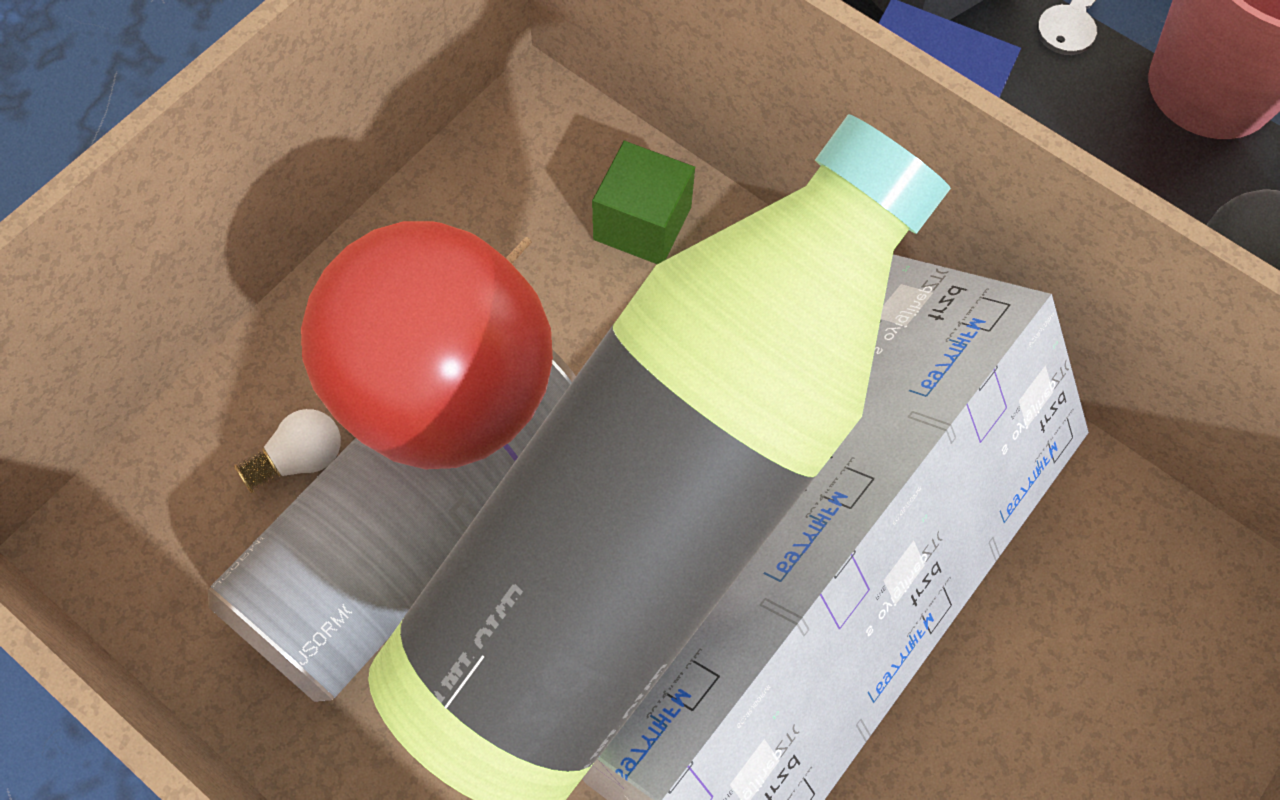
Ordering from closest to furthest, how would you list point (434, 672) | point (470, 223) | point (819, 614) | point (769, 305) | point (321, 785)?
point (769, 305) < point (434, 672) < point (819, 614) < point (321, 785) < point (470, 223)

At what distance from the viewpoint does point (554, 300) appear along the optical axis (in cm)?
49.3

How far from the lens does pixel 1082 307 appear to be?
0.428m

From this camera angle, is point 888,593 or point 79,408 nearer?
point 888,593

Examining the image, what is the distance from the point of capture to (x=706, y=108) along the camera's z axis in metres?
0.490

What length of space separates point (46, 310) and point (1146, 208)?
33.3 cm

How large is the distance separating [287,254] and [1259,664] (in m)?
0.378

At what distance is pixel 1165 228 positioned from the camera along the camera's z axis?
375 mm

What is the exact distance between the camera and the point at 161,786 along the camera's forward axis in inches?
12.03

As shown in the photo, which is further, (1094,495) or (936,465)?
(1094,495)

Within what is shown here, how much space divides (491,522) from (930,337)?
16.0 cm

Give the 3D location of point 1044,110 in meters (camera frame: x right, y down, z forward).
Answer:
(0.168, -0.120, 0.533)

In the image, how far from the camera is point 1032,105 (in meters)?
0.534

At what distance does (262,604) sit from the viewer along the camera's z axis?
38.9 centimetres

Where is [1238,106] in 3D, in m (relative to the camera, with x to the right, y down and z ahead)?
(0.235, -0.115, 0.504)

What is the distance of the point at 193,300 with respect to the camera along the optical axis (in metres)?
0.455

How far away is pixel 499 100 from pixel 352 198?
0.077 metres
